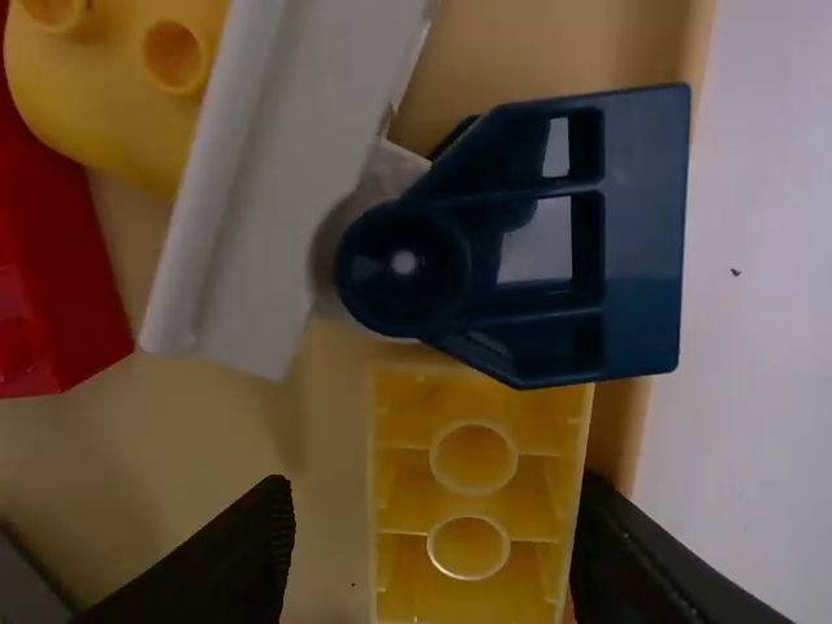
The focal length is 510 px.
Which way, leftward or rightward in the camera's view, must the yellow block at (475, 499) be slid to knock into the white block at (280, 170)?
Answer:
Leftward.
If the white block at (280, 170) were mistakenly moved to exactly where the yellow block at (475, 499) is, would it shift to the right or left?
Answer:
Right.
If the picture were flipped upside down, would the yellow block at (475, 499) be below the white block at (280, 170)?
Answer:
No.
